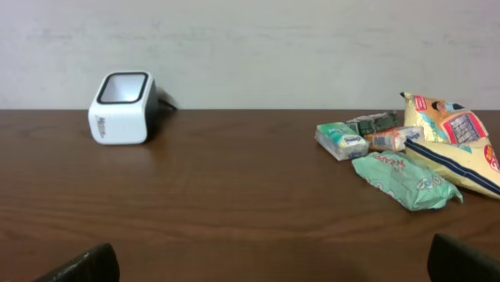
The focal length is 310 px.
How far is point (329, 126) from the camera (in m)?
0.475
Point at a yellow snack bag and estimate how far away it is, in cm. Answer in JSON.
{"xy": [464, 163], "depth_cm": 35.2}
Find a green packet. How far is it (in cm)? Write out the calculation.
Position in the image: (396, 175)
Edges: (367, 155), (443, 205)
Size in pixels = √((443 - 367)² + (205 - 155)²) = 91 px
Actual size ≈ 10.4 cm
Depth = focal length × actual size / size in pixels = 310 × 10.4 / 91 = 35.4 cm
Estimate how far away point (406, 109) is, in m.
0.490
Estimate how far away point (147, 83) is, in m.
0.511
